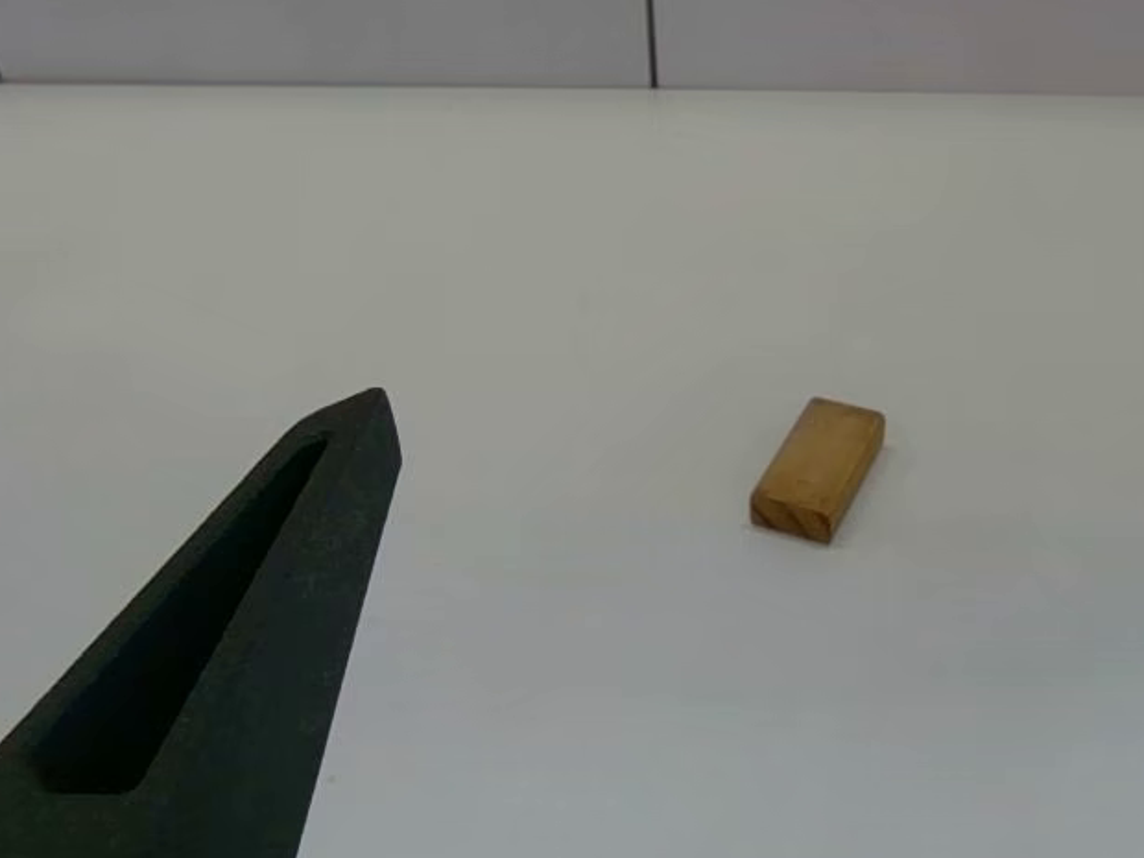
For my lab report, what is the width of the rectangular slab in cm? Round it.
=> 3 cm
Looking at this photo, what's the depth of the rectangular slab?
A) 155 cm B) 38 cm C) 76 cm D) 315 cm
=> B
